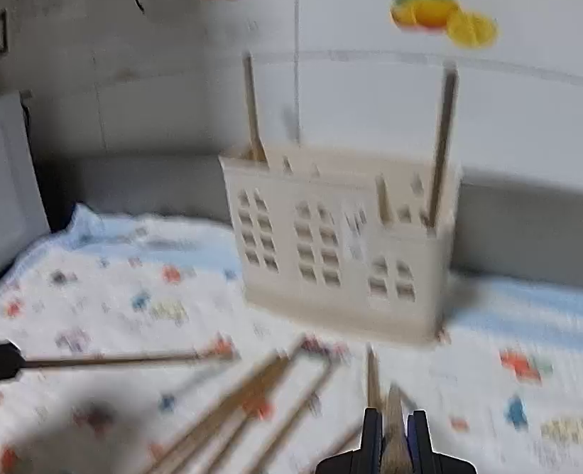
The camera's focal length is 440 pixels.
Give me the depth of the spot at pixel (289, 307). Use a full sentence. The camera is separated from the spot at pixel (289, 307) by 0.397 m.
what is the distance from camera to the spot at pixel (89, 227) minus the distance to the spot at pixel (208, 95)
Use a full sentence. Subtracting the depth of the spot at pixel (208, 95) from that of the spot at pixel (89, 227) gives 0.111 m.
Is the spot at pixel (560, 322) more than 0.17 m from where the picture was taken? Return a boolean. True
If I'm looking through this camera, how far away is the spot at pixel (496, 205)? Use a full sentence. The spot at pixel (496, 205) is at a depth of 0.383 m.
